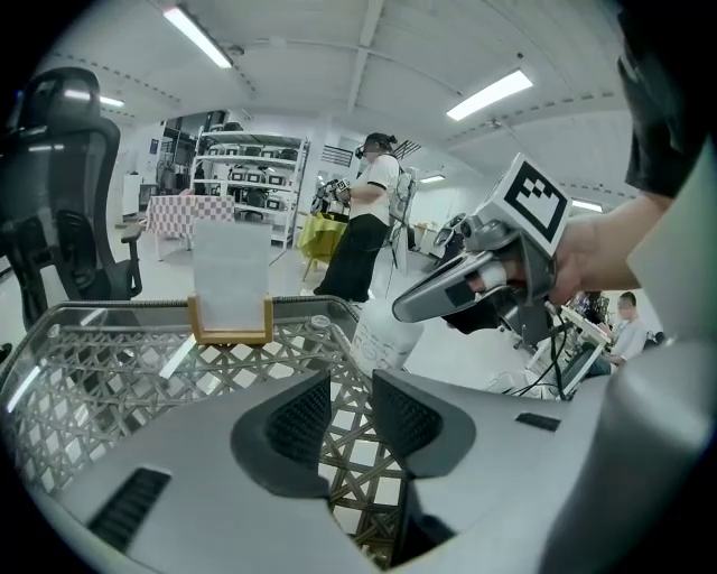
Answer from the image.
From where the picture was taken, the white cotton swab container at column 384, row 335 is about 17.4 cm away.
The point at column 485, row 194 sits 298.8 cm from the camera.
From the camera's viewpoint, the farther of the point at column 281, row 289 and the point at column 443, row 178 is the point at column 443, row 178.
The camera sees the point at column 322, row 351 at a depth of 23.0 cm.
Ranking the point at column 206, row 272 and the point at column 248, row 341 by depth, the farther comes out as the point at column 248, row 341.
